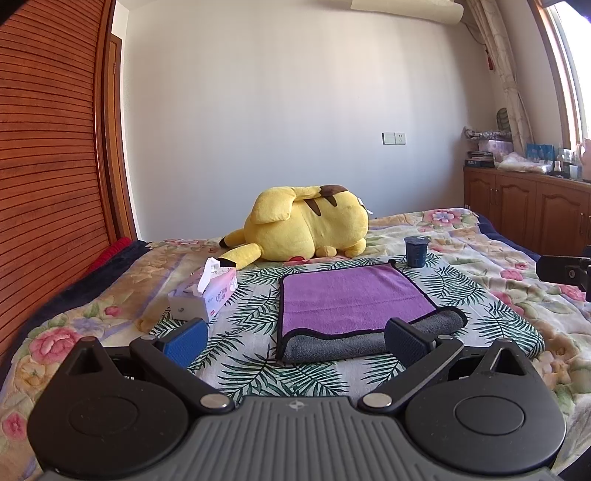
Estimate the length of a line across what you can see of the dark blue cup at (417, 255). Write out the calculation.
Real span ≈ 7.8 cm
Edges: (417, 236), (417, 268)
Span in pixels = 268 - 236 = 32 px
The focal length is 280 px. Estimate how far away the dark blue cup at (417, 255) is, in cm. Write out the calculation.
Depth = focal length · real span / span in pixels = 280 · 7.8 / 32 = 68.2 cm
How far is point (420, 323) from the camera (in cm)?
39.1
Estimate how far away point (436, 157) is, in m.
1.721
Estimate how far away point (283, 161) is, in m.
1.730
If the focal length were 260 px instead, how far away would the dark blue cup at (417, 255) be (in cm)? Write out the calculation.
Depth = focal length · real span / span in pixels = 260 · 7.8 / 32 = 63.4 cm
